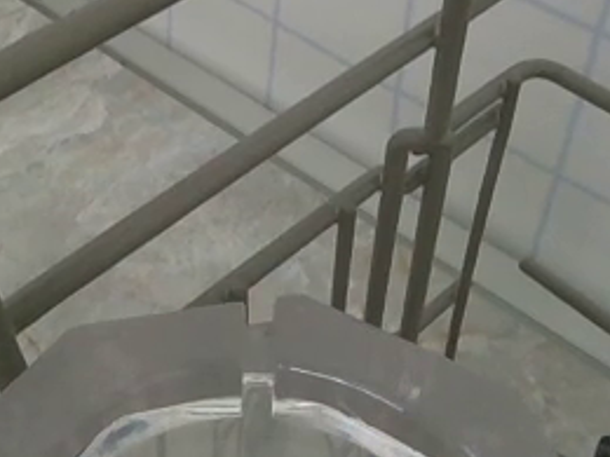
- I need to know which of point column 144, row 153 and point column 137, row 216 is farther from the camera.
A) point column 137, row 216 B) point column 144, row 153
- B
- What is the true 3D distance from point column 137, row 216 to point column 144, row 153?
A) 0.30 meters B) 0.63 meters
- A
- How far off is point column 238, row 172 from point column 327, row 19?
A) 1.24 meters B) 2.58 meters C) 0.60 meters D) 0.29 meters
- D
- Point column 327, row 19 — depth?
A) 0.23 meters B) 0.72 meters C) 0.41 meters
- C
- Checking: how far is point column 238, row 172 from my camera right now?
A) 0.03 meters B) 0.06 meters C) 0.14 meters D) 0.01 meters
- C
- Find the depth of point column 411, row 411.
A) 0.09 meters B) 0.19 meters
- A
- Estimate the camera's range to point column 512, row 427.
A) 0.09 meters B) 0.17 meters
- A
